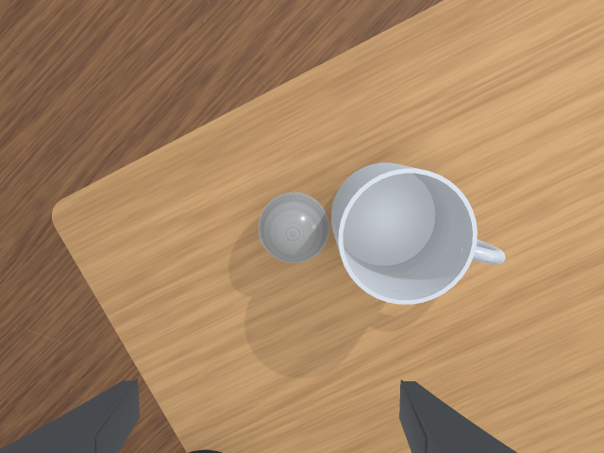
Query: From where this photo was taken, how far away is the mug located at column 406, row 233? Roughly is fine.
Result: That's 17 inches.
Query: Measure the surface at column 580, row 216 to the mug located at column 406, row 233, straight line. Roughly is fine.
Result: Looks like 6 inches.
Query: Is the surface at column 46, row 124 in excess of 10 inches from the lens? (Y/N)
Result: Y
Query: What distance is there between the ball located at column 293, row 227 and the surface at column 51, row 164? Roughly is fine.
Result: Around 9 inches.
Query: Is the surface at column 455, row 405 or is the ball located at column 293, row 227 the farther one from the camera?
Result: The farther one is the surface at column 455, row 405.
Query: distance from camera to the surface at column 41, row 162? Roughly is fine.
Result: The surface at column 41, row 162 sits about 17 inches away.
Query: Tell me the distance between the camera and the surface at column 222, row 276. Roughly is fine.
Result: Its depth is about 17 inches.
